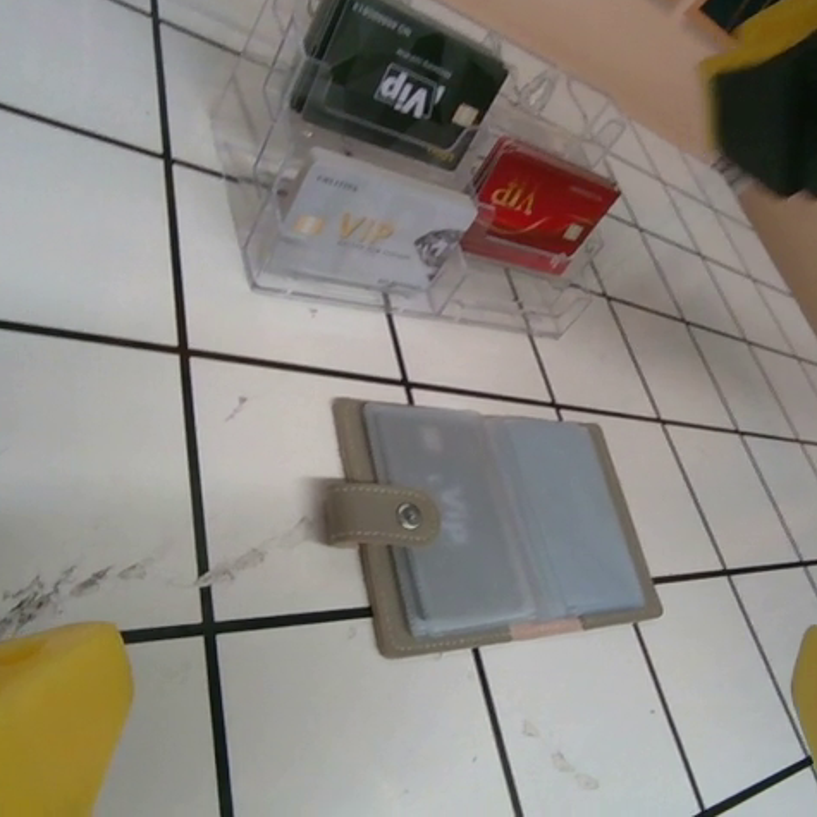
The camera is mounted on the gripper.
<question>Horizontal and vertical move so the jaws point at the red VIP credit card at pixel x=546, y=202?
a: right 4.5cm, up 1.2cm b: left 4.5cm, up 1.2cm</question>
<answer>a</answer>
<question>How far forward, along the gripper's axis, is the card holder at pixel x=565, y=571 from the tips of the jaws?
a: 16.3cm b: 10.6cm</question>
<answer>a</answer>
<question>My fingers vs the card holder at pixel x=565, y=571: how far apart, left to right?
a: left 4.6cm b: right 4.6cm</question>
<answer>b</answer>
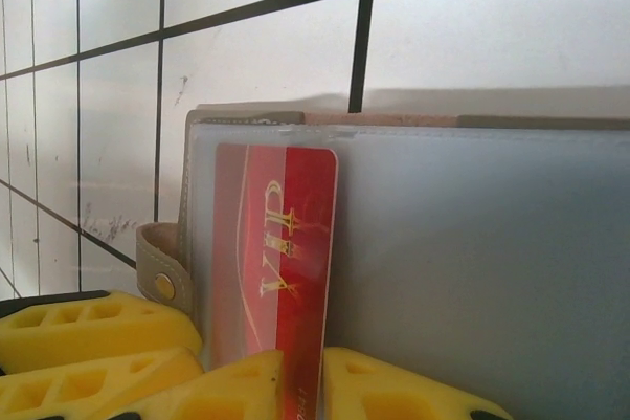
<question>Horizontal and vertical move so the jaws point at the red credit card at pixel x=275, y=192?
a: left 0.7cm, down 3.5cm b: left 0.7cm, up 3.5cm</question>
<answer>b</answer>
<question>How far forward, along the gripper's axis, is the red credit card at pixel x=275, y=192 from the tips of the jaws?
a: 1.0cm b: 2.1cm</question>
<answer>b</answer>
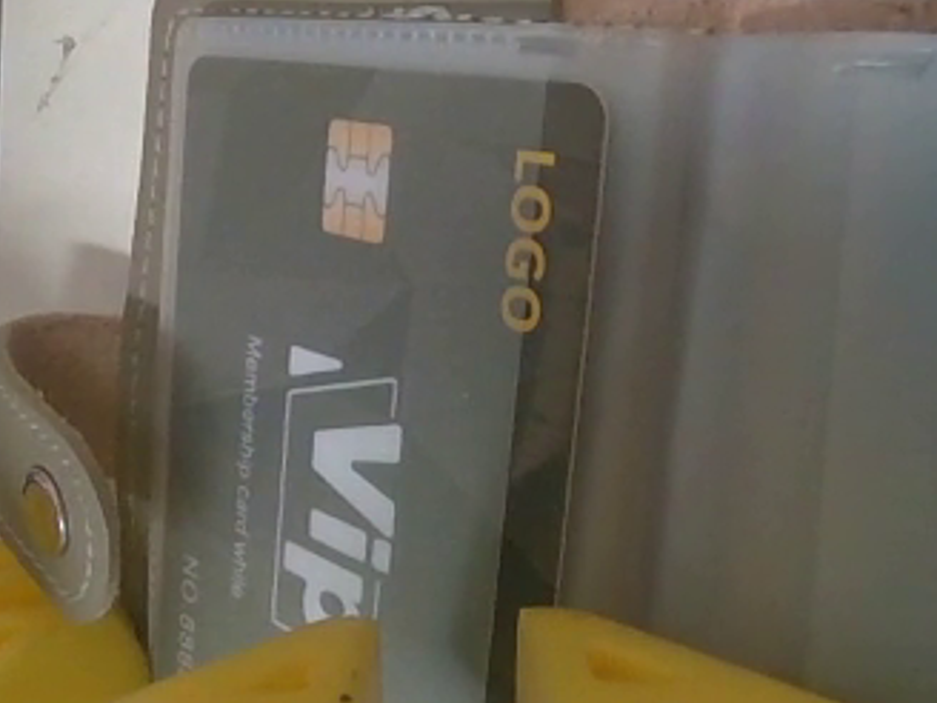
<question>Horizontal and vertical move so the jaws point at the glossy black VIP card at pixel x=375, y=307?
a: left 0.7cm, up 2.1cm b: left 0.7cm, down 2.1cm</question>
<answer>a</answer>
<question>How far forward, along the gripper's axis, is the glossy black VIP card at pixel x=375, y=307 from the tips of the jaws?</question>
<answer>2.4cm.</answer>
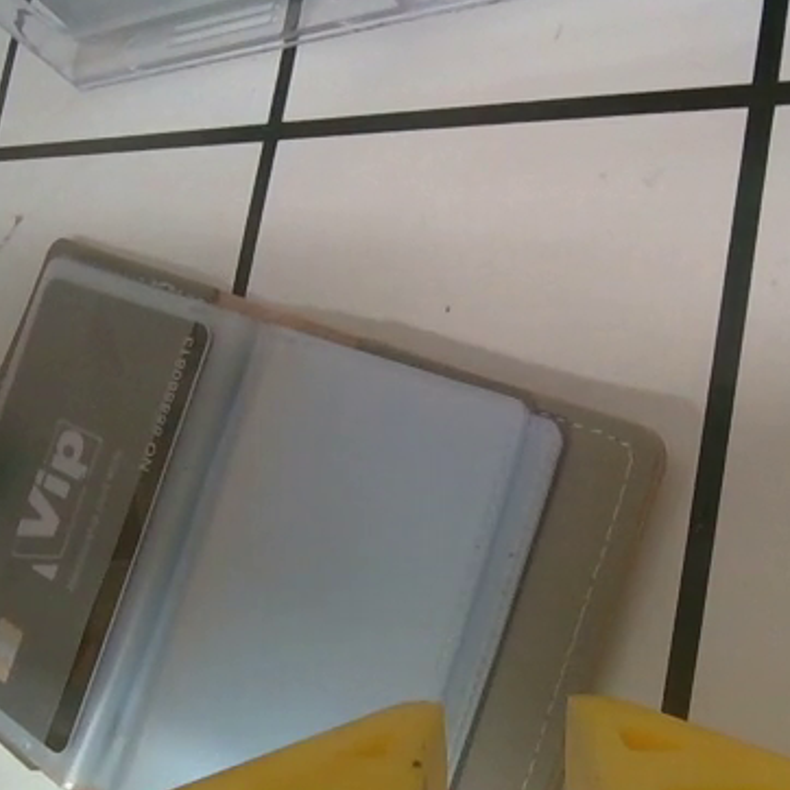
<question>How far forward, along the gripper's axis, is the black card at pixel x=92, y=400 from the tips of the jaws?
a: 9.0cm b: 6.4cm</question>
<answer>a</answer>
